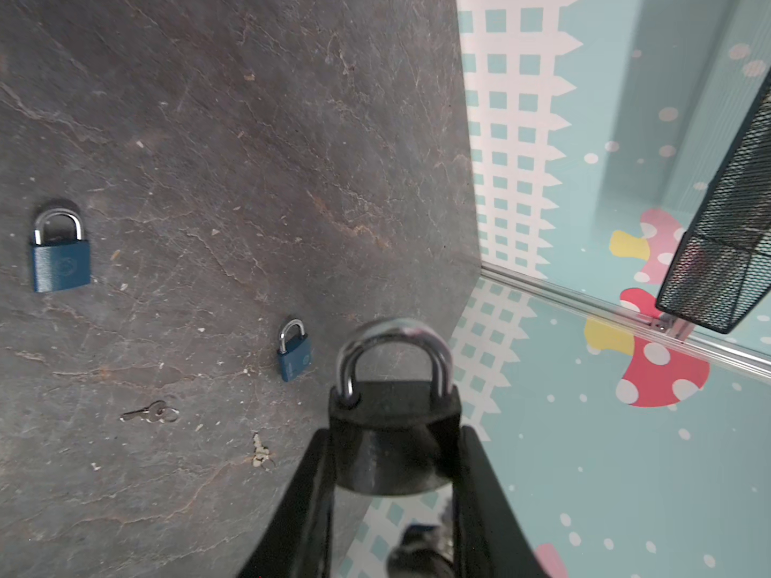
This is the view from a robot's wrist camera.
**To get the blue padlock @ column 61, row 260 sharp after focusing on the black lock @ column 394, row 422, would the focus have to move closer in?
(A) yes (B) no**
(B) no

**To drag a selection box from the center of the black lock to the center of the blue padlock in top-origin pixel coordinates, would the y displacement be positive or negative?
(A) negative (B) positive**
(A) negative

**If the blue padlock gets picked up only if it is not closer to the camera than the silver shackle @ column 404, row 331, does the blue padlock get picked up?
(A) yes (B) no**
(A) yes

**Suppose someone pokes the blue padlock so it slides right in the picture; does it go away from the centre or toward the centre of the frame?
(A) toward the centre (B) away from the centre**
(A) toward the centre

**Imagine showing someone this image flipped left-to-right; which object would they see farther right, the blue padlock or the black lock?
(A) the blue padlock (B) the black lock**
(A) the blue padlock

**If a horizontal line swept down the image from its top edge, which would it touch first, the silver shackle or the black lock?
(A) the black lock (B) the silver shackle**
(B) the silver shackle

